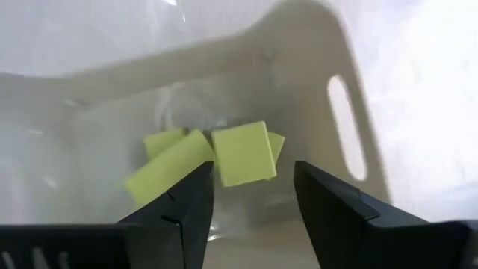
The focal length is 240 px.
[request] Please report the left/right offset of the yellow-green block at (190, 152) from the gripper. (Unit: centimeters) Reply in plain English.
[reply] In the left-right direction, the yellow-green block at (190, 152) is displaced from the claw by 4.1 cm left.
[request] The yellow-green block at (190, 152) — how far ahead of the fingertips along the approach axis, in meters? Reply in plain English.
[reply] The approach depth from the fingertips to the yellow-green block at (190, 152) is about 0.048 m.
